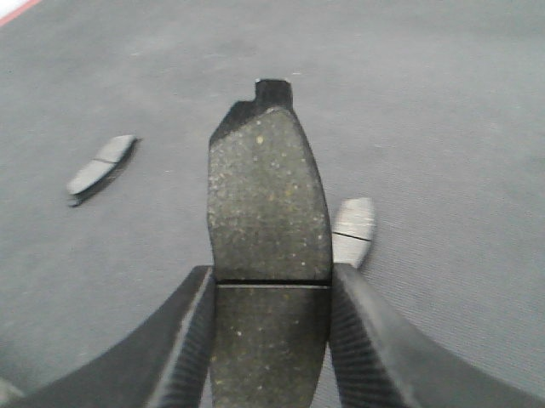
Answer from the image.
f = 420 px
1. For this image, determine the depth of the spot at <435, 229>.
0.388 m
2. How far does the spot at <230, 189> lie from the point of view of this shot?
0.116 m
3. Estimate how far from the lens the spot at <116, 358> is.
0.072 m
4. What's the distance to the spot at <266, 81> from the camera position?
0.126 m
